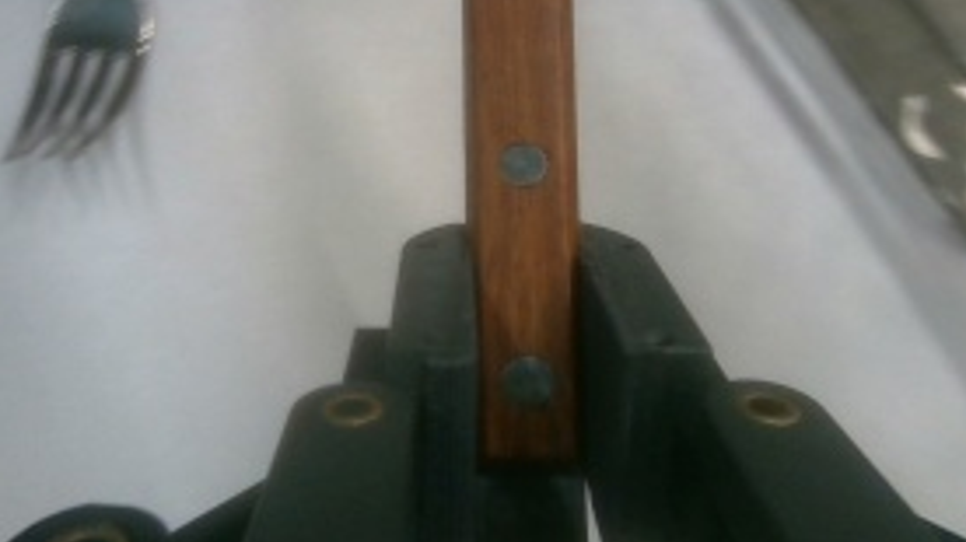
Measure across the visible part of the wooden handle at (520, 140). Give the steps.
Physical size ≈ 1.3 cm
Edges: (467, 142), (572, 140)
Apparent size = √((572 − 467)² + (142 − 140)²) = 105 px
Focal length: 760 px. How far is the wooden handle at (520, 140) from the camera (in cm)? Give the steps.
Distance from the camera = focal length × physical size ÷ apparent size = 760 × 1.3 ÷ 105 = 9.4 cm
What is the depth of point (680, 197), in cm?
19.2
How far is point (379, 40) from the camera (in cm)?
19.8
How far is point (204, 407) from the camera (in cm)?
15.8
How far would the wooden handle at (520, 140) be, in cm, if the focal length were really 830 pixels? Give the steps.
Distance from the camera = focal length × physical size ÷ apparent size = 830 × 1.3 ÷ 105 = 10.3 cm
